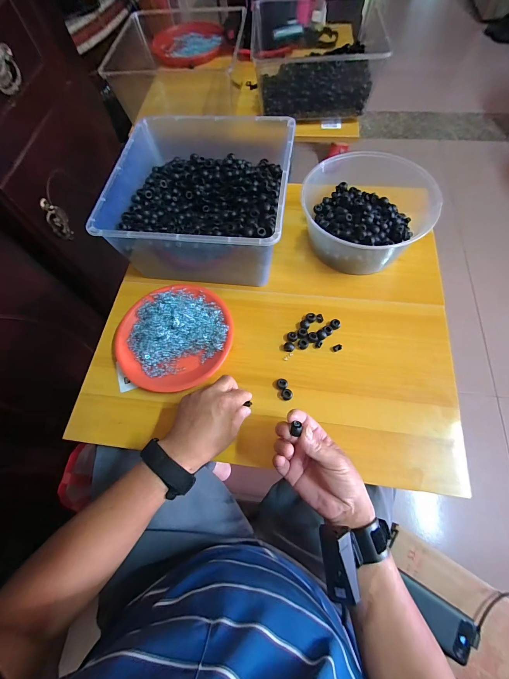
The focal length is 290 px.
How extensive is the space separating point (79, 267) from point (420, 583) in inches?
37.00

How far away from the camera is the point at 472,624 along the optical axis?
0.516 meters

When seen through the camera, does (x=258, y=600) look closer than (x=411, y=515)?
Yes

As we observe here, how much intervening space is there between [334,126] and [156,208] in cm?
51.5

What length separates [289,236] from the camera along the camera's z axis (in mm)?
599

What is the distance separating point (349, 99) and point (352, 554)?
2.844 feet

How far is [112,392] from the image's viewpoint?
48.8cm

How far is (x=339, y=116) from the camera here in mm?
700

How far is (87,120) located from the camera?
60.1 cm

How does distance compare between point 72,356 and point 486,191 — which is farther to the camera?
point 486,191

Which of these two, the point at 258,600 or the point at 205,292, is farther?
the point at 205,292

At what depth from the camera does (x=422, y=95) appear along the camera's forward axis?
5.041 ft

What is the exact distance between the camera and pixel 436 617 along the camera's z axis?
20.60 inches

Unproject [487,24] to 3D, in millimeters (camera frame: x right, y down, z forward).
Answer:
(1250, -1684, 1560)

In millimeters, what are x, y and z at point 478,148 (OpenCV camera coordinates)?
(992, -845, 1289)

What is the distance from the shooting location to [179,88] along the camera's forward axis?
0.880m

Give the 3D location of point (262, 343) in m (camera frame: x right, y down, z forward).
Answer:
(0.014, 0.007, 0.503)

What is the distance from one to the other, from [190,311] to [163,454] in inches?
9.45

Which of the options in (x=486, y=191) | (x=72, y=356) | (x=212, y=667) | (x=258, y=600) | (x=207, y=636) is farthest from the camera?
(x=486, y=191)

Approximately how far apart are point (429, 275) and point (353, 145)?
112.2cm

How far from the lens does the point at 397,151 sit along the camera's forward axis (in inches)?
52.89

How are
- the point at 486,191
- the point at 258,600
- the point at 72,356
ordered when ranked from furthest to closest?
the point at 486,191, the point at 72,356, the point at 258,600

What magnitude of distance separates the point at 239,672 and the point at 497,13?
2.633m
